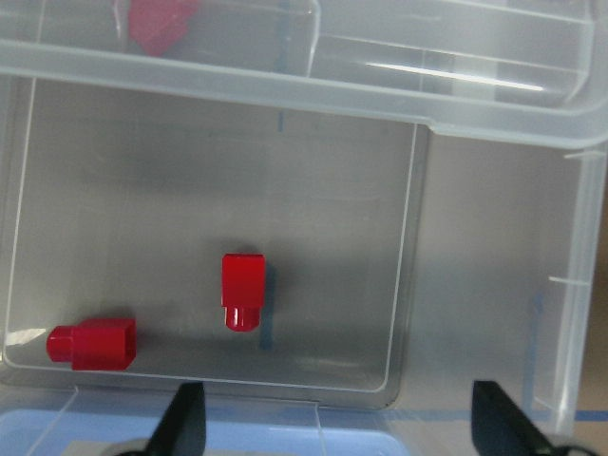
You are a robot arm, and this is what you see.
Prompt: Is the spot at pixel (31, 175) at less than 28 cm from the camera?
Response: no

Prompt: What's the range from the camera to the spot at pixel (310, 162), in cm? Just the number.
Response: 38.1

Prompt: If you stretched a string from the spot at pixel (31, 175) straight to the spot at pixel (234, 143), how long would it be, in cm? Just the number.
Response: 16.5

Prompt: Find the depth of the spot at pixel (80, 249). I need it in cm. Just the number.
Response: 36.3

